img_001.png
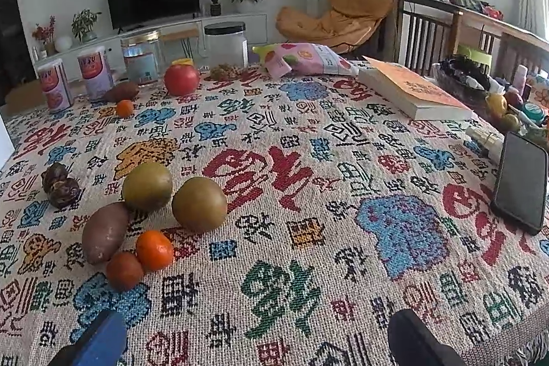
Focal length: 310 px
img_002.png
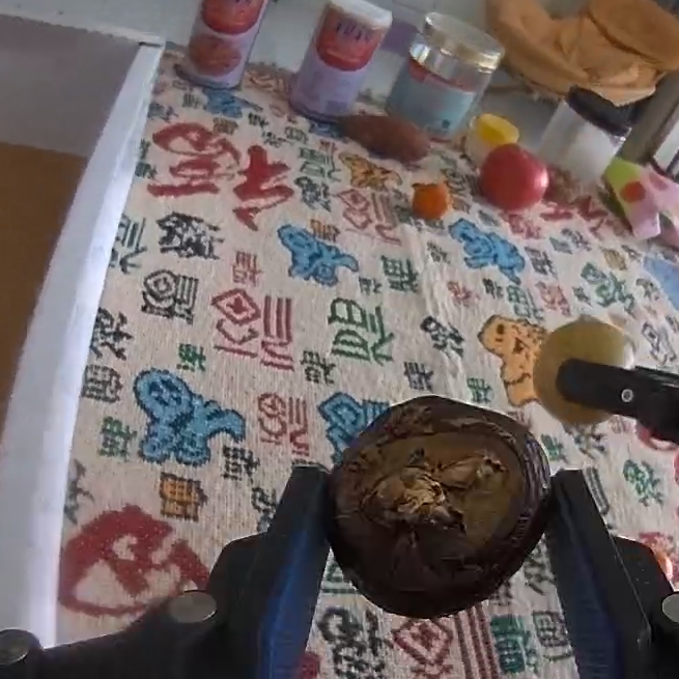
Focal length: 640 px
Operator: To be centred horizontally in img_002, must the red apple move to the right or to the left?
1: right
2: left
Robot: 2
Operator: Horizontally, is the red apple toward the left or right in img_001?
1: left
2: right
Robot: 1
